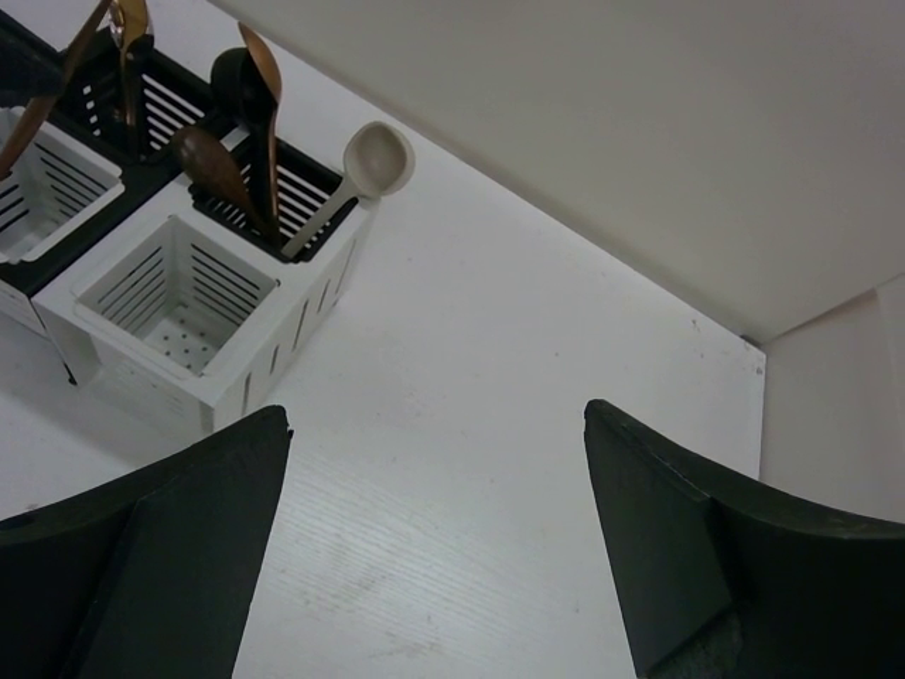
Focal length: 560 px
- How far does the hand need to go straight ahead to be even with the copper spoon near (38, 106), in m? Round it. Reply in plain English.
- Counting only the direction the gripper points, the copper spoon near (38, 106) is ahead of the jaw tips by 0.17 meters.
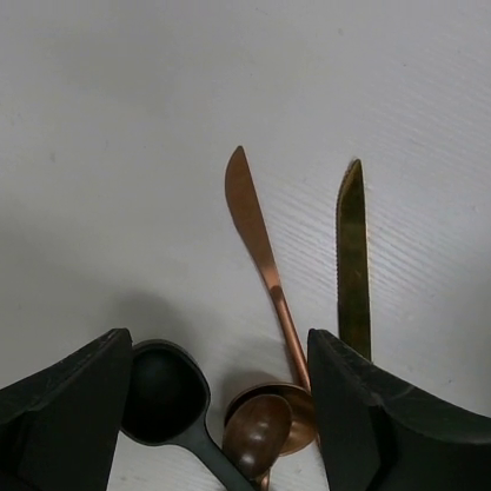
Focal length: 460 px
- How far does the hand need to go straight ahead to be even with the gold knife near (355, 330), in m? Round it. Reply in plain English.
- Counting only the direction the gripper points, the gold knife near (355, 330) is ahead of the jaw tips by 0.05 meters.
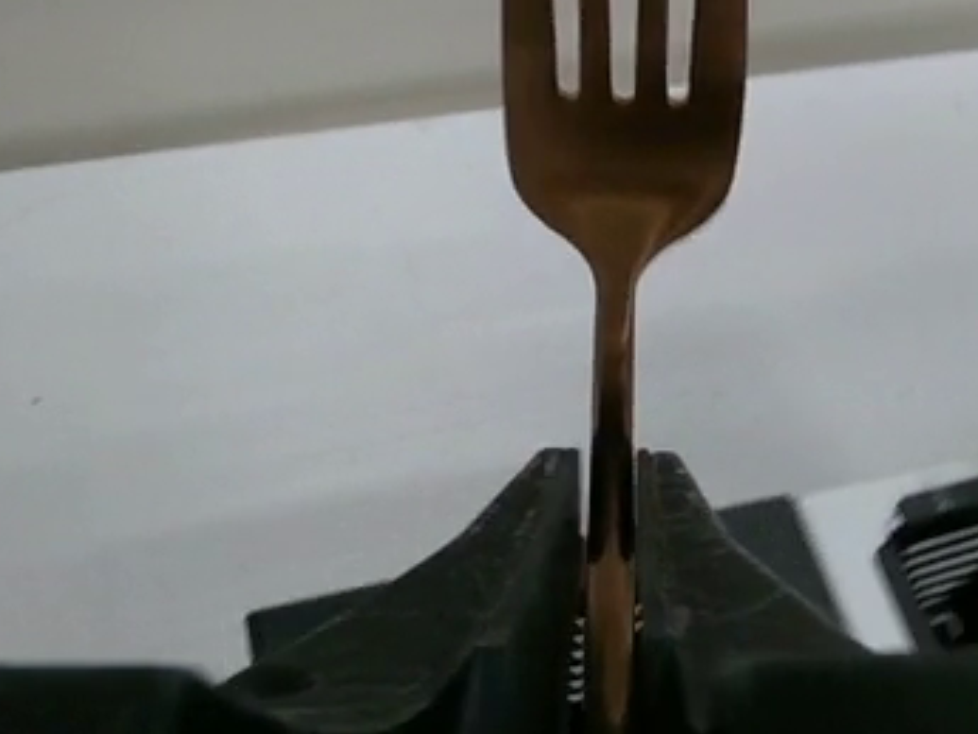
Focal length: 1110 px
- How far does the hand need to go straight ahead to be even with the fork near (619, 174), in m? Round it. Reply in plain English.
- Counting only the direction the gripper points, the fork near (619, 174) is ahead of the jaw tips by 0.02 meters.
